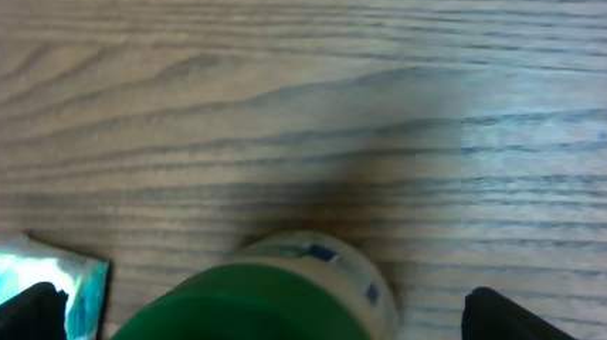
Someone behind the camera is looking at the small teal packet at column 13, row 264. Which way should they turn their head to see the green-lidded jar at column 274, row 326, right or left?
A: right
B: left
A: right

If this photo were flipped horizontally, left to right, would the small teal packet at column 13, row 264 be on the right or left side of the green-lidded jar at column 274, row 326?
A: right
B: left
A: right

